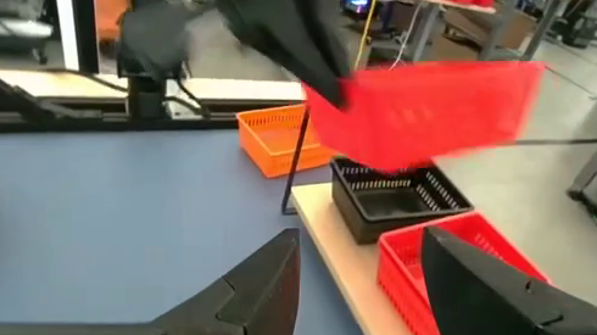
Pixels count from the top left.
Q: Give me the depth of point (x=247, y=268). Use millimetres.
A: 78 millimetres.
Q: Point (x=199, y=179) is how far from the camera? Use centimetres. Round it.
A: That's 56 centimetres.
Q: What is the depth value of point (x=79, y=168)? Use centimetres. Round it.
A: The depth is 52 centimetres.
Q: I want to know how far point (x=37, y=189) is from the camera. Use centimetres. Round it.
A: Close to 48 centimetres.
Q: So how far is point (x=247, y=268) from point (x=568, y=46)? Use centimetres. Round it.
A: Roughly 656 centimetres.
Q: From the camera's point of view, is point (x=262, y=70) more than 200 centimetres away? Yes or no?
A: Yes.
